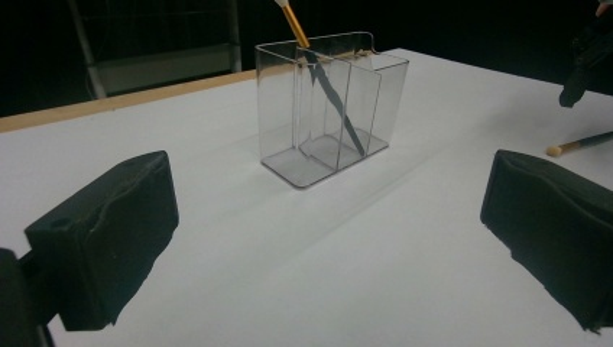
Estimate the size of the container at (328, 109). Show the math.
Actual size ≈ 12.4 cm
Edges: (330, 34), (336, 172)
Size in the image = sqrt((336 - 330)^2 + (172 - 34)^2) = 138 px
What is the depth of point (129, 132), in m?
0.327
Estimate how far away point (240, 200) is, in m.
0.245
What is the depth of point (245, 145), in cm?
31.6
